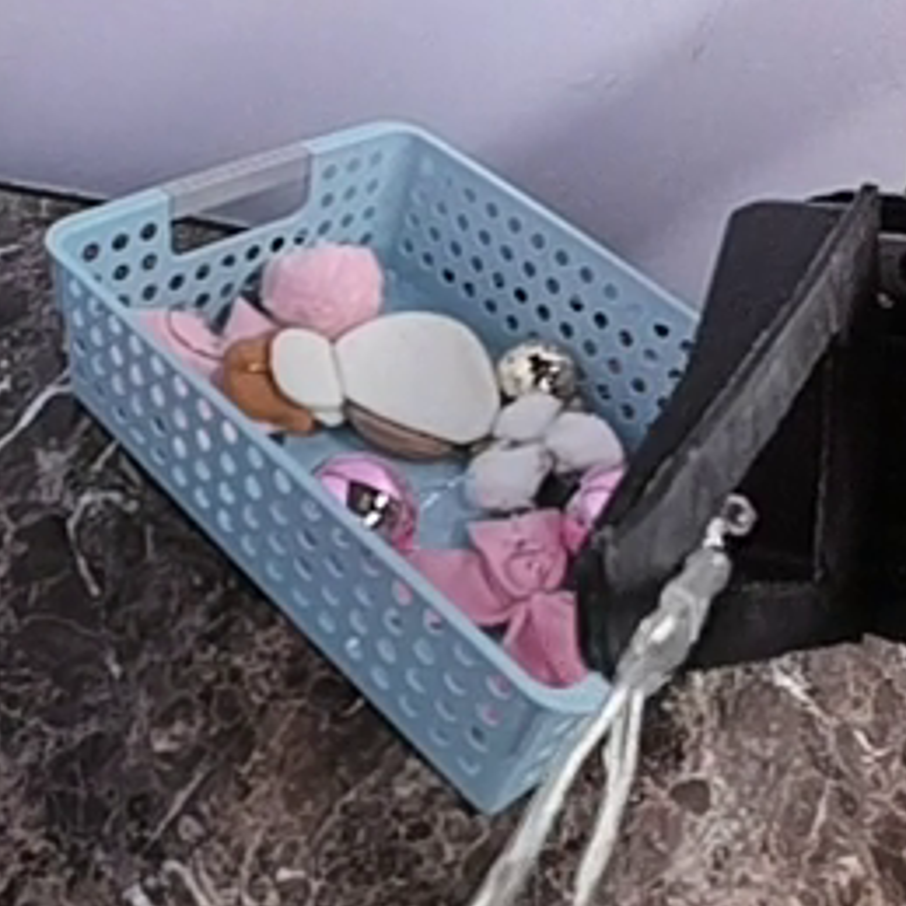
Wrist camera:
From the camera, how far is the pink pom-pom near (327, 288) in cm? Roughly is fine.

approximately 54 cm

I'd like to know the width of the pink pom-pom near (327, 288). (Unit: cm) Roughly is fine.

approximately 5 cm

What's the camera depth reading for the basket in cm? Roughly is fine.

approximately 56 cm

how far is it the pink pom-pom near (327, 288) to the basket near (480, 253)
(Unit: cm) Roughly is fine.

approximately 8 cm

